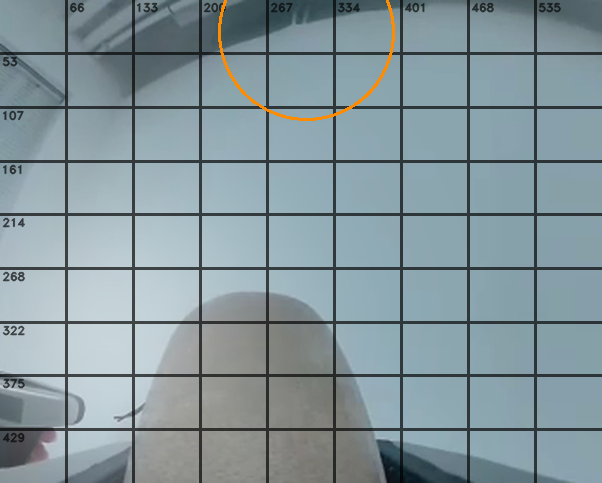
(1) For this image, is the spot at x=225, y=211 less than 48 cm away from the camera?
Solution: No.
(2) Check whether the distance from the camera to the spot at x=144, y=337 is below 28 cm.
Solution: No.
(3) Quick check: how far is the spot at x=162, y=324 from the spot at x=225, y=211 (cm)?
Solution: 37.5 cm.
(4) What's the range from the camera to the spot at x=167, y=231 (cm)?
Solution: 79.6 cm.
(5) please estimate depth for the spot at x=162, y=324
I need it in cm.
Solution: 64.7 cm.
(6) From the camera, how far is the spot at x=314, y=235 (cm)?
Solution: 64.8 cm.
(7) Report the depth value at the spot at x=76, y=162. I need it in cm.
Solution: 115.3 cm.
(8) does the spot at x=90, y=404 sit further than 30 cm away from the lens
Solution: Yes.
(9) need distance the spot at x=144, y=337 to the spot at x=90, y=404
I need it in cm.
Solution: 33.5 cm.
